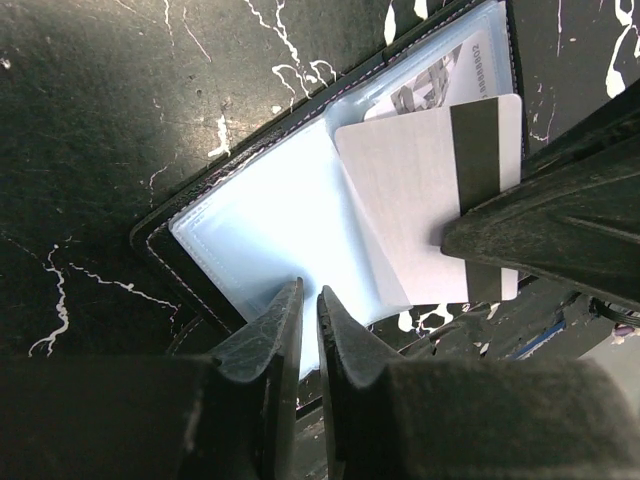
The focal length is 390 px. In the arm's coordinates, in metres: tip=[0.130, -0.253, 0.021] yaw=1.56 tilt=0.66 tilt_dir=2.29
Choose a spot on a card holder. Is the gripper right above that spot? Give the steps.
Card holder: at (341, 104)
Going straight down, the gripper lands at: (304, 288)
Gap right in the image ~ 0.013 m
Gap up in the image ~ 0.067 m
Image right, in the arm's axes = (cos(yaw), sin(yaw)) = (cos(1.56), sin(1.56)) = (0.011, 1.000)
Image up, in the arm's axes = (-sin(yaw), cos(yaw)) = (-1.000, 0.011)
Move = gap right * image right + gap up * image up = 0.013 * (0.011, 1.000) + 0.067 * (-1.000, 0.011) = (-0.067, 0.014) m
Goal = tip + move = (0.130, -0.253) + (-0.067, 0.014) = (0.063, -0.239) m
Distance to move = sqrt((-0.067)**2 + 0.014**2) = 0.068 m
Lined up (within 0.02 m)? 0.068 >= 0.02, so no
